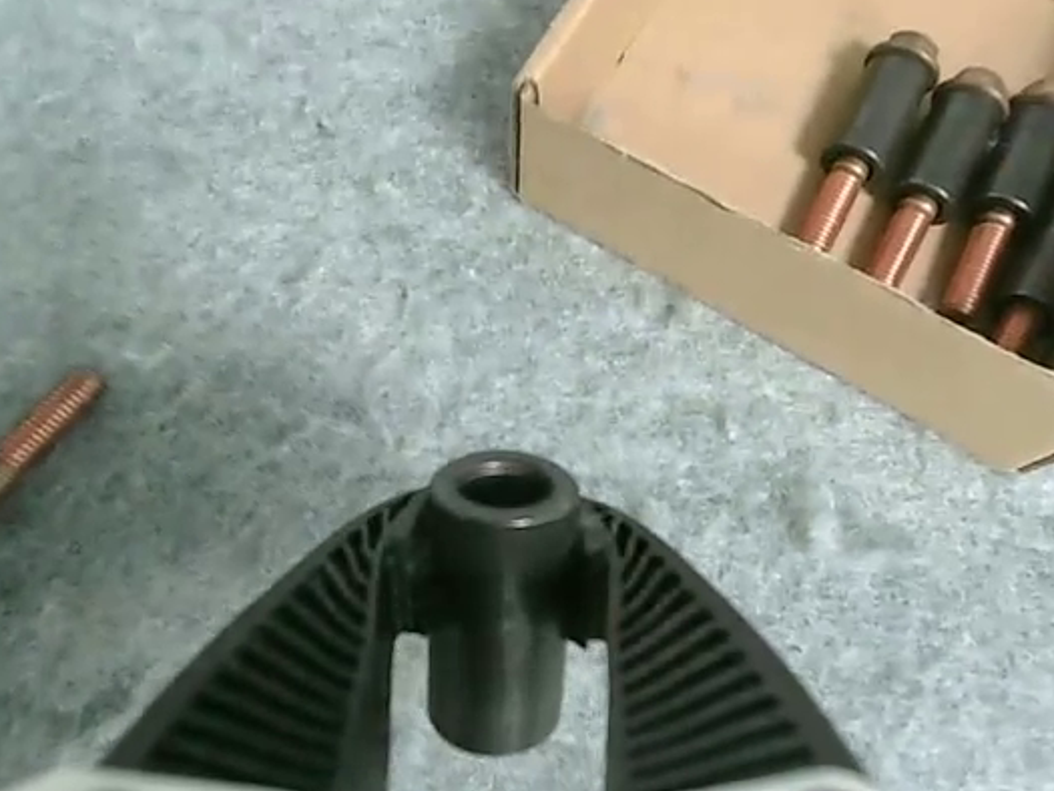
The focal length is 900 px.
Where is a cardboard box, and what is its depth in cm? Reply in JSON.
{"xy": [769, 292], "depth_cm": 21.4}
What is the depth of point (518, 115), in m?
0.208
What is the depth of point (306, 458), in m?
0.219
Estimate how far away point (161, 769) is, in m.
0.077
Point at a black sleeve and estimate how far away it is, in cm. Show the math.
Pixel: (492, 615)
Endpoints: (499, 756), (509, 453)
Apparent size = √((509 - 499)² + (756 - 453)²) = 303 px
Real size ≈ 4.1 cm
Distance from the camera = focal length × real size / apparent size = 900 × 4.1 / 303 = 12.2 cm
